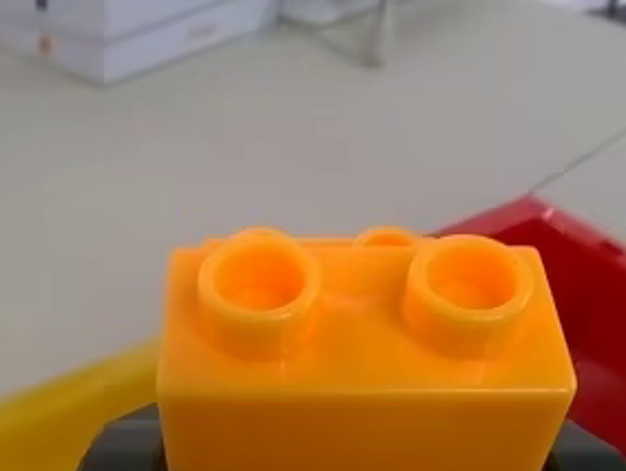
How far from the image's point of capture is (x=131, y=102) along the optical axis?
0.508m

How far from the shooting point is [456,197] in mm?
457

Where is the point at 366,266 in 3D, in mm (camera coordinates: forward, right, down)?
(80, 5, 3)

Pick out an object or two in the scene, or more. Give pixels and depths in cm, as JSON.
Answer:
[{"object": "block", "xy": [361, 419], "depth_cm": 7.1}]

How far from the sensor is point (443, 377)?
0.234 feet

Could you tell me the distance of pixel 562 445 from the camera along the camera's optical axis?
80mm

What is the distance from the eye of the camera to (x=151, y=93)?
1.709 feet

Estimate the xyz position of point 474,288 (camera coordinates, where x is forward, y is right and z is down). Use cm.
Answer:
(7.9, 1.4, 0.5)

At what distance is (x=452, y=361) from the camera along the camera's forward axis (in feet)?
0.238

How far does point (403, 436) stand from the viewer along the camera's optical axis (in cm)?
7.2

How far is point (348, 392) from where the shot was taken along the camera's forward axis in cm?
7.0
